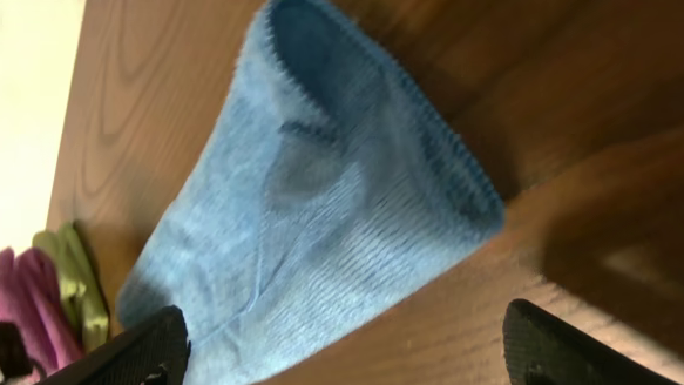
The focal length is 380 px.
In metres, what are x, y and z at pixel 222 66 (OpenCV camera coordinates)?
(-0.064, -0.067, 0.201)

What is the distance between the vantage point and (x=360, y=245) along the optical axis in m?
0.119

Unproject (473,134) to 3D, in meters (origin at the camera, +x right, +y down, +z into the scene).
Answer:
(0.039, -0.017, 0.113)

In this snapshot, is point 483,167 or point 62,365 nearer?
point 483,167

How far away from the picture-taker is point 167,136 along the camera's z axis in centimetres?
26.1

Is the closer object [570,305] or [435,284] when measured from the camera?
[570,305]

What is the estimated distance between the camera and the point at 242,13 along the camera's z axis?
0.599 feet

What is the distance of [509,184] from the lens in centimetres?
10.8

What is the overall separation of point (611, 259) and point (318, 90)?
4.03 inches

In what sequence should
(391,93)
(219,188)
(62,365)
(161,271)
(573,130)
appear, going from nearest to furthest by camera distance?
(573,130), (391,93), (219,188), (161,271), (62,365)

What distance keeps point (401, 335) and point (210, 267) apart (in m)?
0.118

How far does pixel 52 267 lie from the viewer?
0.430 meters

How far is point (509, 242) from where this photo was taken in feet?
0.361

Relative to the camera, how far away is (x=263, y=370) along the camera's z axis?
0.184m

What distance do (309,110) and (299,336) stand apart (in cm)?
8.9

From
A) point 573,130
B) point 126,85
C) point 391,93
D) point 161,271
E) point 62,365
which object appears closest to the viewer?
point 573,130

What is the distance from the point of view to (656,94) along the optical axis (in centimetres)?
8.4

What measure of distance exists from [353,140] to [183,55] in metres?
0.156

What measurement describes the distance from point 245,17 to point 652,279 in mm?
183

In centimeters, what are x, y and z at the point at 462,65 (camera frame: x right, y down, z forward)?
(3.6, -3.8, 11.3)

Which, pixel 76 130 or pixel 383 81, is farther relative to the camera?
pixel 76 130

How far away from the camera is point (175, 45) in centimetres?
23.5

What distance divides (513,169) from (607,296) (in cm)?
3.9
